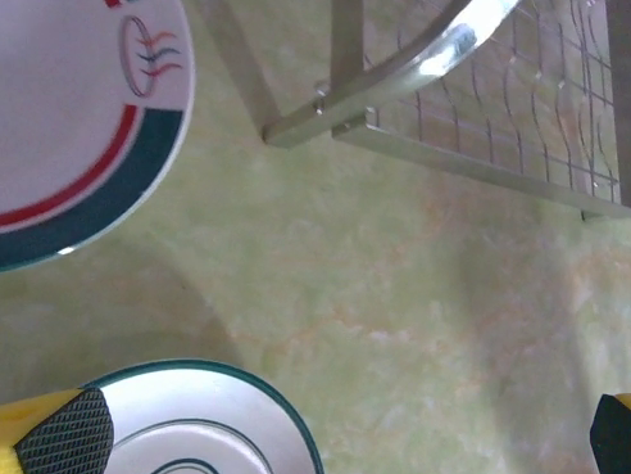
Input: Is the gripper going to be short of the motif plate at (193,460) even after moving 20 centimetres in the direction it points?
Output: no
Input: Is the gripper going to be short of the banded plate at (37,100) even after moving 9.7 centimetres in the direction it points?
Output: yes
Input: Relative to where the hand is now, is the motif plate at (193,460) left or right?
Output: left
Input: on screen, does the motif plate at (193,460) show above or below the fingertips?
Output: below
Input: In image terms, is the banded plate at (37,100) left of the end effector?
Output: yes
